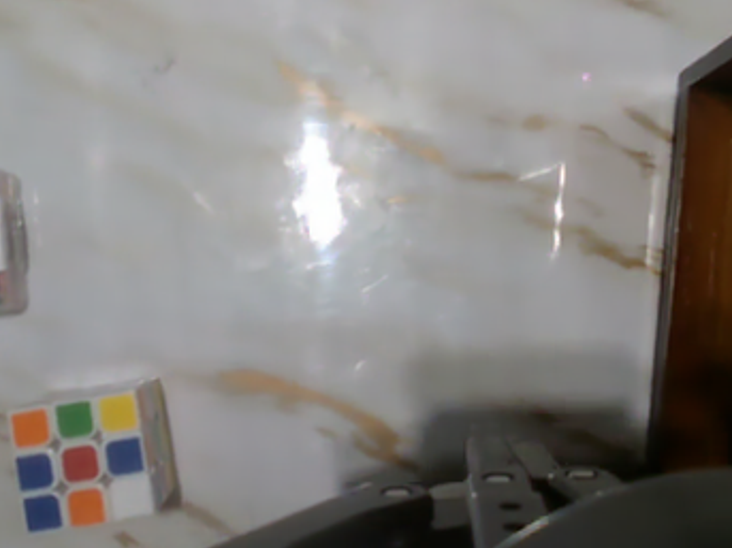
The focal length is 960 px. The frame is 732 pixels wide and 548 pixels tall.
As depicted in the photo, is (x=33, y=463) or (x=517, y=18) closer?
(x=33, y=463)

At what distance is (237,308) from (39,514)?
0.127 m

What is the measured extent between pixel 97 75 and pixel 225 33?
0.066 m

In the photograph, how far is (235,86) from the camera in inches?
18.39

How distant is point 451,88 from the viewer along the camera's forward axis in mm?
468

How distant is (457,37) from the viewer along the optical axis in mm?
469

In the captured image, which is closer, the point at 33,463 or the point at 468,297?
the point at 33,463

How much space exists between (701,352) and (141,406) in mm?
256

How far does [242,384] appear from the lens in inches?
18.32

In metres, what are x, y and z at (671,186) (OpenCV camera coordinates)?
(0.146, -0.042, 0.465)

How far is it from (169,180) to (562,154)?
0.627 feet

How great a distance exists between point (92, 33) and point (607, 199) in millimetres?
263

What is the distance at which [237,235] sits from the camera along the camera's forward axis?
46.6cm

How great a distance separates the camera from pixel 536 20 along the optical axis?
0.469m

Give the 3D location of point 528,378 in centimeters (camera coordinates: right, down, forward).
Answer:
(7.8, 5.0, 46.7)

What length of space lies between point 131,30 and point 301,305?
159mm

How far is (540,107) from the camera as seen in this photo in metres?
0.469

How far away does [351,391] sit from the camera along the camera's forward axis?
46.6cm

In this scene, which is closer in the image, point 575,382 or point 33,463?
point 33,463

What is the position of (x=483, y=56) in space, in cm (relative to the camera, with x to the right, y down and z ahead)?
(5.7, -10.6, 46.9)

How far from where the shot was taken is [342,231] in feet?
1.531
